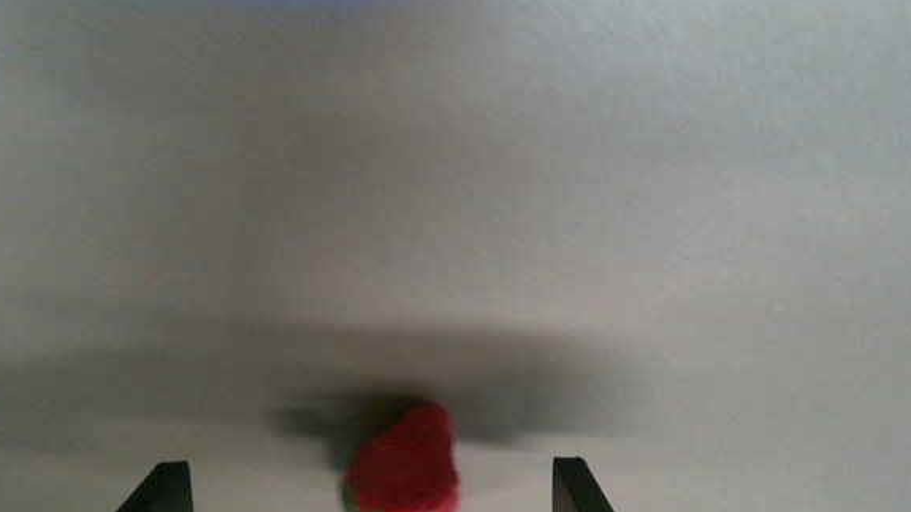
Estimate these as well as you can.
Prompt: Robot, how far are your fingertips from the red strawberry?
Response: Distance from the claw tips to the red strawberry is estimated at 0.014 m.

